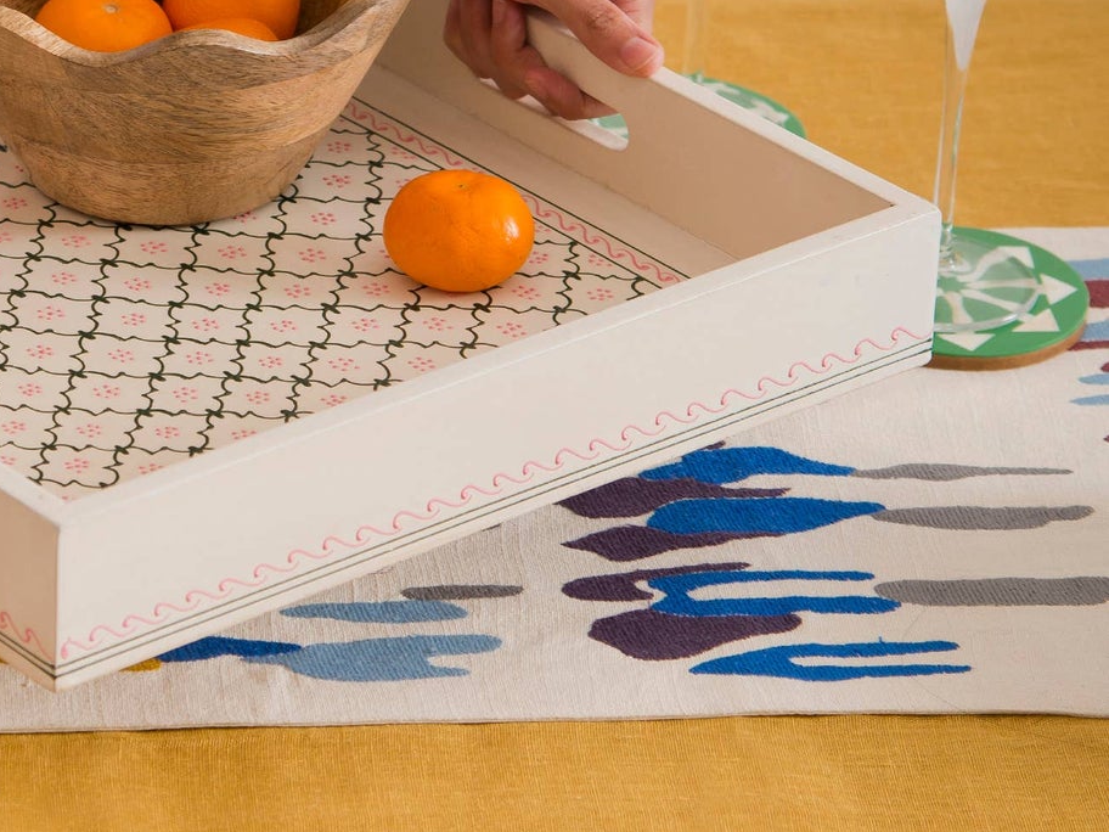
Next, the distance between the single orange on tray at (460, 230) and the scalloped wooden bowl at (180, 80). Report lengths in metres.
roughly 0.11 metres
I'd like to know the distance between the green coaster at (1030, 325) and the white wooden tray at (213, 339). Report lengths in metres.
Straight line: 0.36 metres.
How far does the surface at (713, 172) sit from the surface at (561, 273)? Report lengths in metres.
Around 0.07 metres.
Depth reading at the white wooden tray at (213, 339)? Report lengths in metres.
Depth: 1.28 metres.
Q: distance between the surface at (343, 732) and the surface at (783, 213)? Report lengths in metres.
Best guess: 0.27 metres.
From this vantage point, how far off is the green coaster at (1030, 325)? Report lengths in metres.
Roughly 1.44 metres from the viewpoint.
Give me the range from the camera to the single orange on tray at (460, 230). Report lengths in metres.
1.30 metres from the camera.
